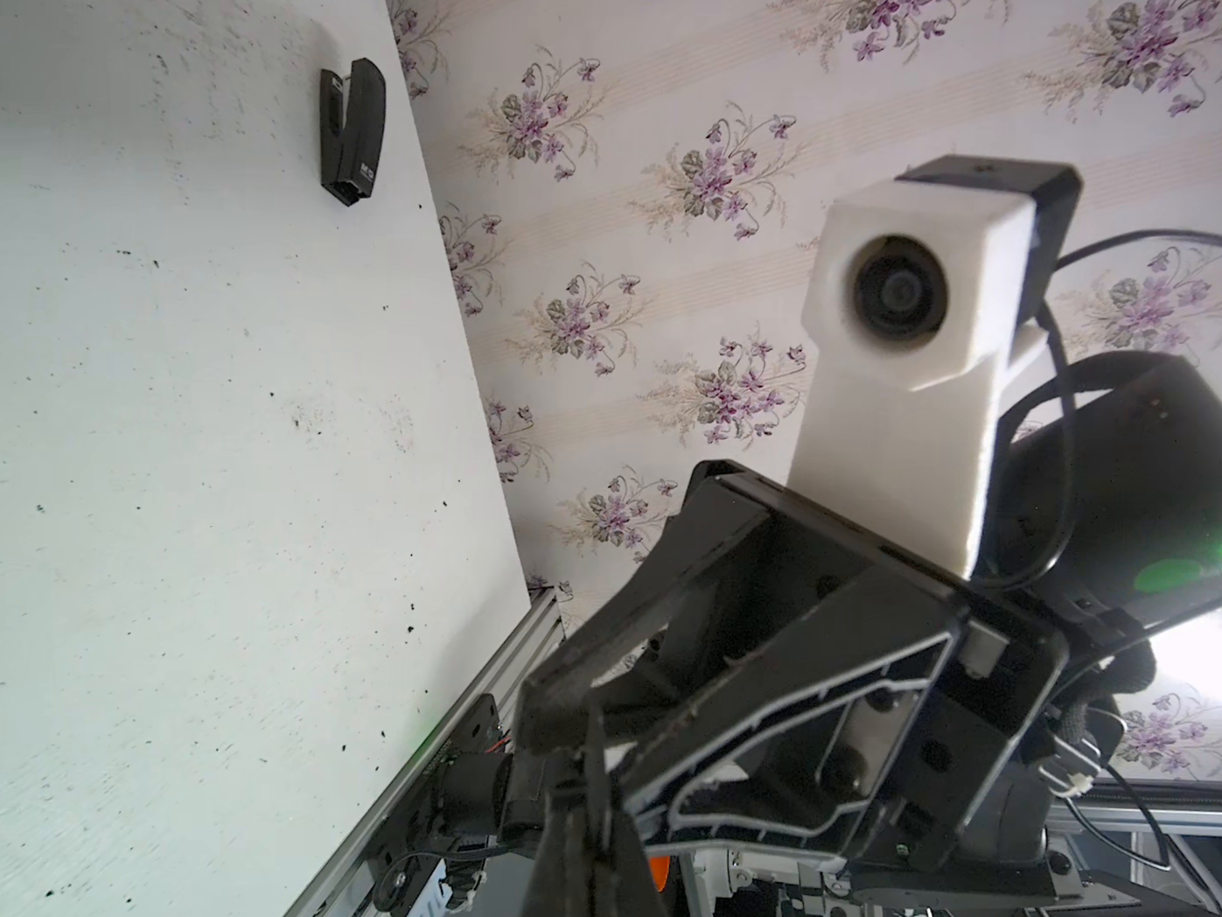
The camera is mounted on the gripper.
How far is the black stapler located at (354, 134) from where the picture was taken? Measure in m.
Answer: 0.477 m
need width of the black stapler located at (354, 134)
Measure in m.
Answer: 0.052 m
